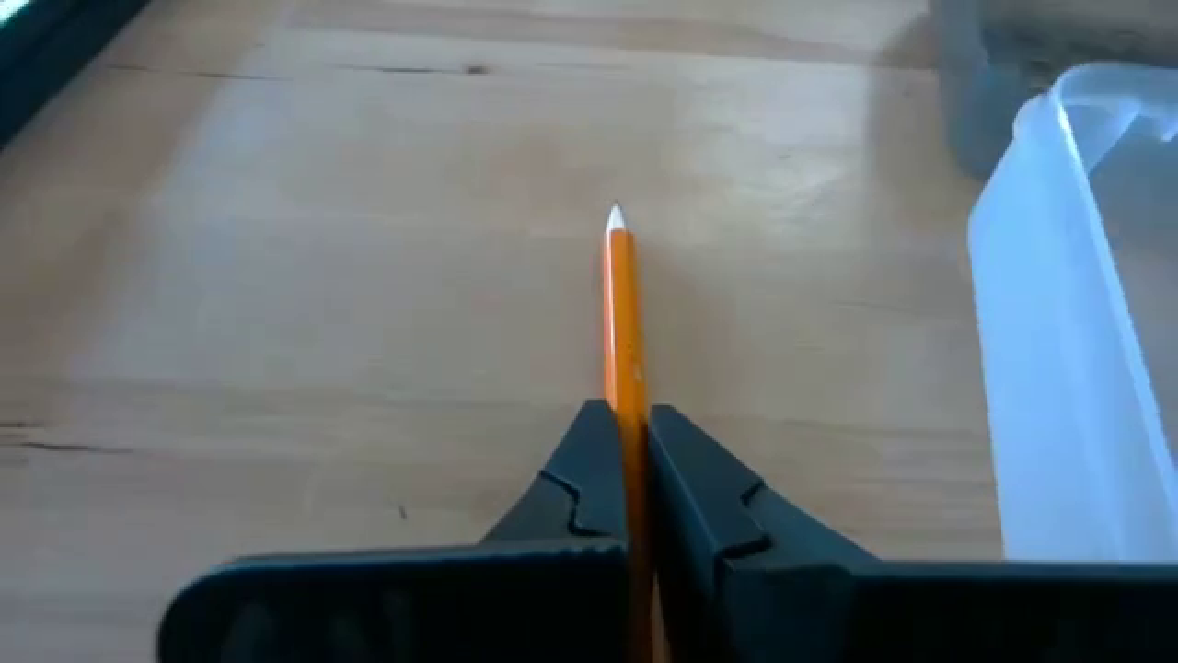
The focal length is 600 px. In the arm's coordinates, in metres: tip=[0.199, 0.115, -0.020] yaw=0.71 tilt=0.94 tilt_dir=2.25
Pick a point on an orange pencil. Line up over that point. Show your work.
Orange pencil: at (623, 406)
Going straight down, the gripper lands at: (648, 440)
Gap right in the picture: about -0.006 m
Gap up in the picture: about 0.000 m
Picture right, in the arm's axes = (cos(yaw), sin(yaw)) = (cos(0.71), sin(0.71)) = (0.758, 0.652)
Picture up, in the arm's axes = (-sin(yaw), cos(yaw)) = (-0.652, 0.758)
Move = gap right * picture right + gap up * picture up = -0.006 * (0.758, 0.652) + 0.000 * (-0.652, 0.758) = (-0.005, -0.004) m
New position = tip + move = (0.199, 0.115) + (-0.005, -0.004) = (0.194, 0.111) m
Distance to move = sqrt((-0.005)^2 + (-0.004)^2) = 0.006 m
Lined up before the move (within 0.02 m)? 0.006 < 0.02, so yes
